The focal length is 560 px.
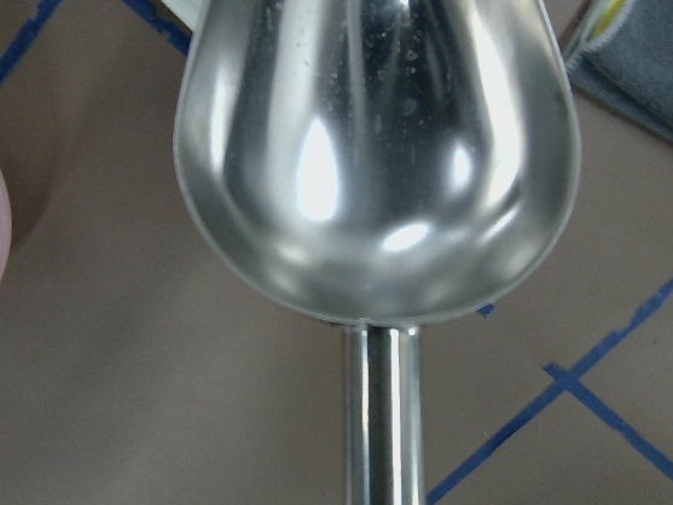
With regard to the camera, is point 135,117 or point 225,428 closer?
point 135,117

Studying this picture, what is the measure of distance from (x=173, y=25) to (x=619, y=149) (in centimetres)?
27.1

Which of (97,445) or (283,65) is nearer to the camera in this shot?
(283,65)

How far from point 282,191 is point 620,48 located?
25.4cm

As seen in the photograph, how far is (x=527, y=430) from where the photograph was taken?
1.271 ft

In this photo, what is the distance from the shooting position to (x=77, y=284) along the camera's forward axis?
0.361m

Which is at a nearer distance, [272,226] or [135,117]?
[272,226]

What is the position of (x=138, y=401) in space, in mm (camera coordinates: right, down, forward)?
(-136, 102, 384)

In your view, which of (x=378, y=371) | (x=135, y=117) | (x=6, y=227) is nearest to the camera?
(x=378, y=371)

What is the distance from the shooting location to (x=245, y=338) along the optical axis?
14.60 inches

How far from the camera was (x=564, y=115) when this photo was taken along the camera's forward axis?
148mm

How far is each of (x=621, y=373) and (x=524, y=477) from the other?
9.9cm

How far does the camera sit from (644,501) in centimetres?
40.2

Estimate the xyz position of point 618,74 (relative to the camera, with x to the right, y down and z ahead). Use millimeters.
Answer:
(154, -98, 306)

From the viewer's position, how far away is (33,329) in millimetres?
370

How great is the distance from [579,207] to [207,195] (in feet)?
0.896

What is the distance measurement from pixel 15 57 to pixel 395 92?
282mm

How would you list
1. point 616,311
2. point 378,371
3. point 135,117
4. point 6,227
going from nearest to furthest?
1. point 378,371
2. point 6,227
3. point 135,117
4. point 616,311

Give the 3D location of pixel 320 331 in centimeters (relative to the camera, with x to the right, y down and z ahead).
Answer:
(-1.0, 5.2, 36.9)

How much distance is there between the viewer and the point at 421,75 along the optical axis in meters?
0.141

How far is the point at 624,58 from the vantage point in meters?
0.303

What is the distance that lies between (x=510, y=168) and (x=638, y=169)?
0.803 feet

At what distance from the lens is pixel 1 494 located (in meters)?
0.407
